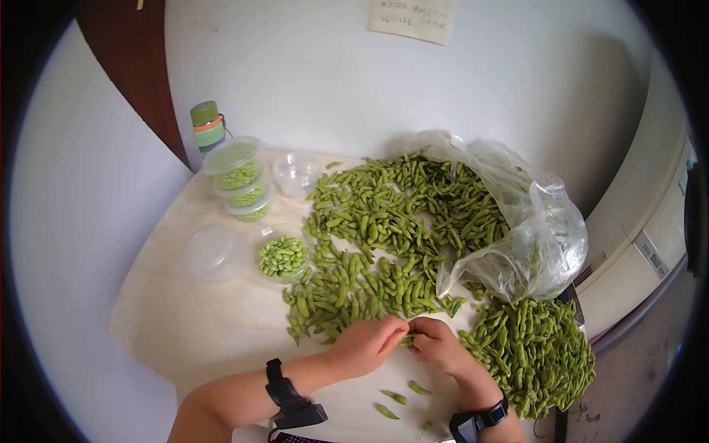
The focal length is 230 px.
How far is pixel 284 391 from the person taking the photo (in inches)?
8.48

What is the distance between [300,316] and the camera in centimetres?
34.3

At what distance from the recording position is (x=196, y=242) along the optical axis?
1.220ft

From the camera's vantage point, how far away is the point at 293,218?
0.507 metres

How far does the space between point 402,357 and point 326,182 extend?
44.4 centimetres

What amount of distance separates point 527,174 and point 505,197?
16.6 cm

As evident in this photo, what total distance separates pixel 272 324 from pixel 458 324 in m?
0.328

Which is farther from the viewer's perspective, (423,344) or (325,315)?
(325,315)

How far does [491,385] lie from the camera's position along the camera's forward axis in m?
0.213

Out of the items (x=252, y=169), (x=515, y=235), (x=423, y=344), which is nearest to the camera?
(x=423, y=344)

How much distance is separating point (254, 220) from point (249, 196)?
0.263 feet

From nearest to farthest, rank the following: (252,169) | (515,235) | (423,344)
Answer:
(423,344) → (515,235) → (252,169)

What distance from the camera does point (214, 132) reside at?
0.429 m

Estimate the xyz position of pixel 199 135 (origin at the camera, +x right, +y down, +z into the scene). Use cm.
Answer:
(-37.0, -19.7, 41.1)

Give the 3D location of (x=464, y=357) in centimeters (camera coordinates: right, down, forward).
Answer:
(14.5, 18.6, 24.2)

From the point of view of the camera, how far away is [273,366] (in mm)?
253

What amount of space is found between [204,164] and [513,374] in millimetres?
683

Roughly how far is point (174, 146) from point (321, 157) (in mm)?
525

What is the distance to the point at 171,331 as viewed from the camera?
0.257 m

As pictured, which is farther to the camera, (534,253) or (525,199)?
(525,199)

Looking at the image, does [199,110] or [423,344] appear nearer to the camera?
[423,344]

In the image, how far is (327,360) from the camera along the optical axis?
0.254 m

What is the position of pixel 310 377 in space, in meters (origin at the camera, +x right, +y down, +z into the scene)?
(-0.061, 0.204, 0.237)
